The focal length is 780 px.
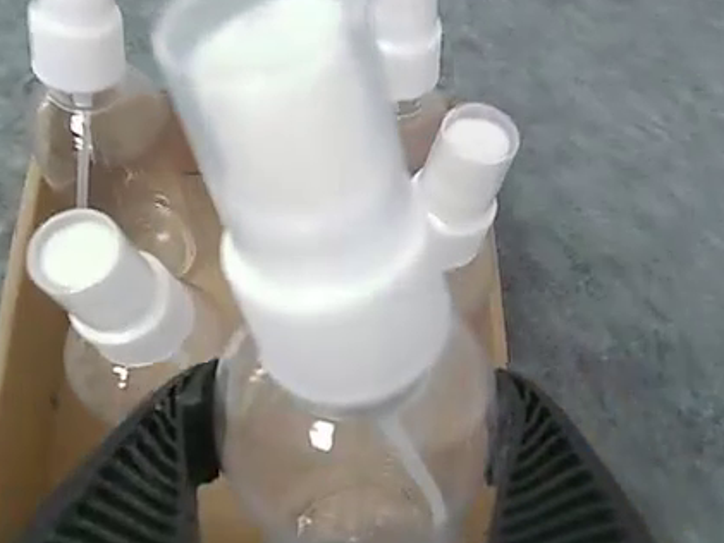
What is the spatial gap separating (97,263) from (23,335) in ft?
0.370

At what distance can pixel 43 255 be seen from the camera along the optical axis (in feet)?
0.505

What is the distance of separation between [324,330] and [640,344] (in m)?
0.267

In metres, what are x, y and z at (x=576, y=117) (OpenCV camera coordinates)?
(0.104, -0.074, 0.374)

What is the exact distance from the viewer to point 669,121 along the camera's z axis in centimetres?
37.8

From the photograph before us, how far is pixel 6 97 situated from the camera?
34.1cm

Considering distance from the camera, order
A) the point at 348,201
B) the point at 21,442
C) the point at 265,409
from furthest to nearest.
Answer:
the point at 21,442 > the point at 265,409 > the point at 348,201

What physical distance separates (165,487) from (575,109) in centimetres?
32.1

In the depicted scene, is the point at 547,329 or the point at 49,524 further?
the point at 547,329

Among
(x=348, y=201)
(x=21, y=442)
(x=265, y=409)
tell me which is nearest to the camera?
(x=348, y=201)

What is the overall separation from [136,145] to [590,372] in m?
0.195

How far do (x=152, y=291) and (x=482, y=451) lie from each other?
3.26 inches

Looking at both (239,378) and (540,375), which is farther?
(540,375)

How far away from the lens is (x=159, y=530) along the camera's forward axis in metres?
0.096

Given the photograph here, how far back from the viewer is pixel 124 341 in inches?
6.79

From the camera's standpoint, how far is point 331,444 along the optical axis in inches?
4.34

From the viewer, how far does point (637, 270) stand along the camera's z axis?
33.9 centimetres

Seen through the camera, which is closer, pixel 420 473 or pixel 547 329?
pixel 420 473

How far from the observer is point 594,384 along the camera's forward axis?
1.030 feet

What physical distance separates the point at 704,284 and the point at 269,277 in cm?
29.9

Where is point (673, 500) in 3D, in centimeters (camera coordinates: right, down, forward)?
(11.4, 8.4, 29.0)

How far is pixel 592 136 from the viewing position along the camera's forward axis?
37.0cm

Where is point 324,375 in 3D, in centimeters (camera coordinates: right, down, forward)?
(-0.4, 1.2, 9.2)
